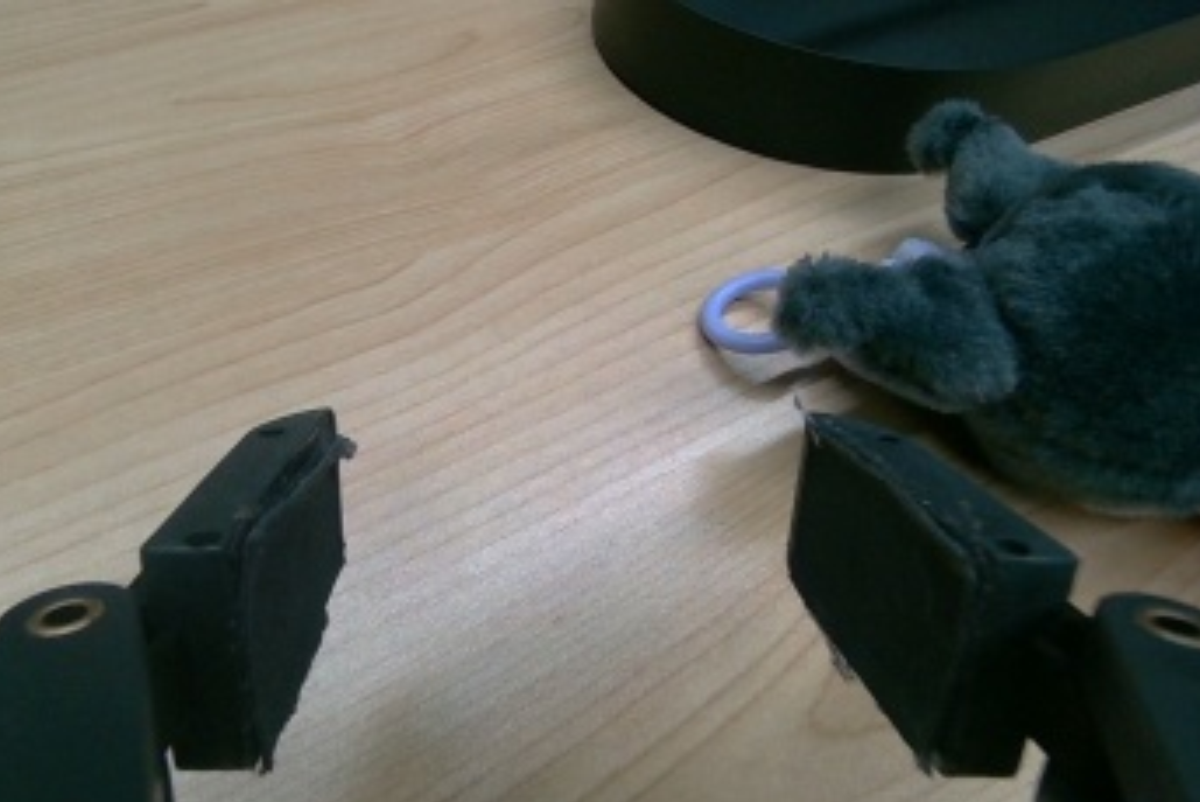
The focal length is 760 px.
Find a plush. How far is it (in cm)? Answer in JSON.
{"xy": [1086, 351], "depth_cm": 11.4}
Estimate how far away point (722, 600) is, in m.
0.125
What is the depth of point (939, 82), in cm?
17.8
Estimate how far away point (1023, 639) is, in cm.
6.5
